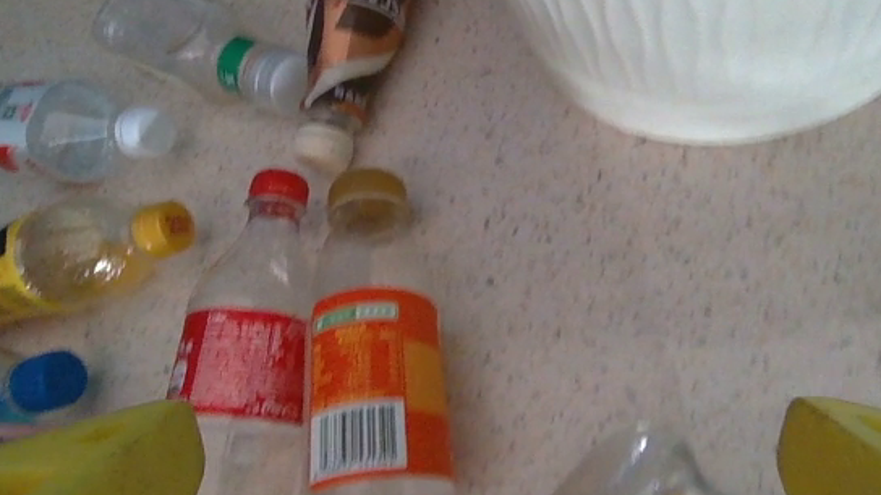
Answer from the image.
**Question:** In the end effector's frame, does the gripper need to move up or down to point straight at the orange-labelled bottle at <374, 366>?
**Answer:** For pointing at the orange-labelled bottle at <374, 366>, the required vertical shift in the gripper frame is down.

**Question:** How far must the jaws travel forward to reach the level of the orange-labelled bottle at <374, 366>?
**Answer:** Ignoring sideways offset, the orange-labelled bottle at <374, 366> is ahead of the fingertips along the gripper's pointing direction by 12.1 cm.

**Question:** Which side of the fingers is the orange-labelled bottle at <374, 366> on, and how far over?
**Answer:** Taken left-right from the claw, the orange-labelled bottle at <374, 366> is located 4.2 cm left.

